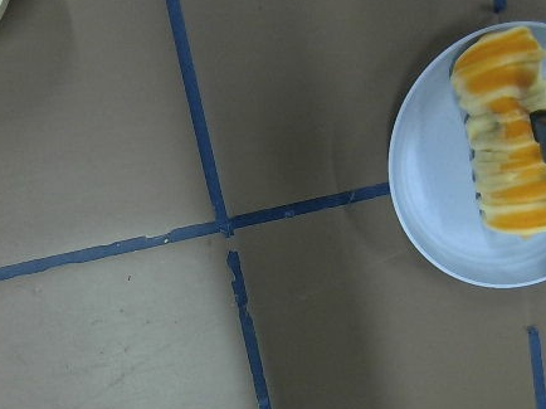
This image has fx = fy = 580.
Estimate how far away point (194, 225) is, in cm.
46.4
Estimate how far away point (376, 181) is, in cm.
46.8
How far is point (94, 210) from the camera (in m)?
0.456
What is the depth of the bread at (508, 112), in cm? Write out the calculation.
True size ≈ 15.2 cm
Endpoints: (491, 33), (534, 234)
Apparent size = √((534 − 491)² + (234 − 33)²) = 206 px
Depth = focal length × true size ÷ apparent size = 580 × 15.2 ÷ 206 = 42.8 cm
